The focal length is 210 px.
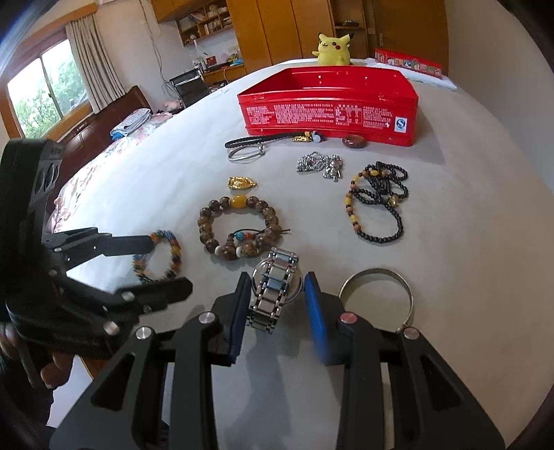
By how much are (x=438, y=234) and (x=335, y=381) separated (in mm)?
132

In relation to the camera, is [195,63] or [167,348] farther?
[195,63]

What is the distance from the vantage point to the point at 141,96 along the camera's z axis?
1903 mm

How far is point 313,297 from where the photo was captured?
0.312ft

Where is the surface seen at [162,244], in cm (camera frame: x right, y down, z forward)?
(-11.3, 1.7, 18.6)

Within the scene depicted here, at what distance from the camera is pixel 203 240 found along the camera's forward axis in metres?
0.17

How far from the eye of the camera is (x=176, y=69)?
7.317 feet

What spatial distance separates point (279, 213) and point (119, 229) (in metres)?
0.21

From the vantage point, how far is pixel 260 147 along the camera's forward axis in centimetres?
25.5

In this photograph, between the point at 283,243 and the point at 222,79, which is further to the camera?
the point at 222,79

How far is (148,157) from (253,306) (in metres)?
0.40

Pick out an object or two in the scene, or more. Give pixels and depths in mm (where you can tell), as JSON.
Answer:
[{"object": "plain silver cuff bangle", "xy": [381, 294]}, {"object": "small brown ring", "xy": [354, 141]}, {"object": "black-and-amber beaded necklace", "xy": [377, 204]}, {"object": "large brown wooden-bead bracelet", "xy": [239, 228]}, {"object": "gold pendant", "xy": [241, 182], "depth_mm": 213}, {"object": "open red rectangular tin box", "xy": [329, 107], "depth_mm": 226}]

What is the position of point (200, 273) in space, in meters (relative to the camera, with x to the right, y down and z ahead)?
(-0.060, 0.037, 0.156)

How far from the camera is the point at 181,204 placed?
0.22 metres

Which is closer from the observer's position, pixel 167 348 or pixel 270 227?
pixel 167 348

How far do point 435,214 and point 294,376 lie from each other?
0.545 feet

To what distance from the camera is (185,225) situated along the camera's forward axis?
19.6 cm

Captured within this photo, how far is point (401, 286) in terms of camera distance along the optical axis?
119 millimetres
